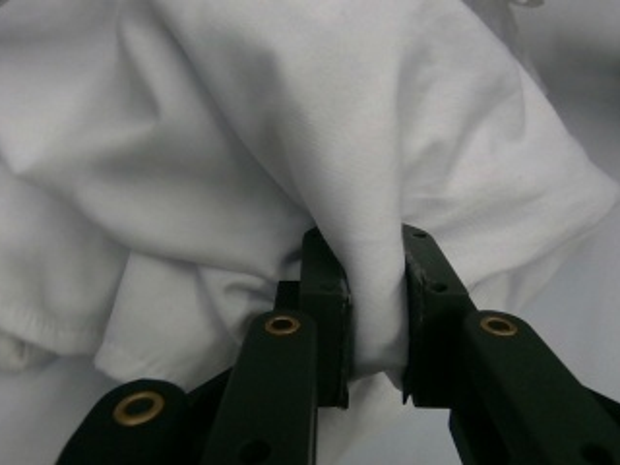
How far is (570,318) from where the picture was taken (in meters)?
0.162

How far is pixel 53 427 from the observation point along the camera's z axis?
120mm

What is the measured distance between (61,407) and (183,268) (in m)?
0.059

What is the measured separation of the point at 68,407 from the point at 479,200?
0.420 feet

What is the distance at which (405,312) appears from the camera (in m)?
0.080

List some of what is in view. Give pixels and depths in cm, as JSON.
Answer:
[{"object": "white cloth", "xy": [305, 124], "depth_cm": 7.9}]

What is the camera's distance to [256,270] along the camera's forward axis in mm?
99

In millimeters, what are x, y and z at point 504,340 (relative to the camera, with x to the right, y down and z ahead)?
(30, 17, 64)

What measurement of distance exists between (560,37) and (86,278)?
0.943 feet

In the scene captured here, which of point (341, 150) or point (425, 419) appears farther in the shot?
point (425, 419)

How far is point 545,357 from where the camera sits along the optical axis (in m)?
0.059

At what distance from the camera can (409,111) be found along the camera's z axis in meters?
0.098

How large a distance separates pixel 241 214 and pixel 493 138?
0.232 ft

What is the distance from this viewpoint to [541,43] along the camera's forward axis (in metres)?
0.245

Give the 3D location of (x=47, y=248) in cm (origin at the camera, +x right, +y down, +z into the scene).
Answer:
(-7.0, 0.4, 11.4)

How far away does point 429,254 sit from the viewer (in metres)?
0.086

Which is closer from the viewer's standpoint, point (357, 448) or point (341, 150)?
point (341, 150)

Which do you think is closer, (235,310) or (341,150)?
(341,150)
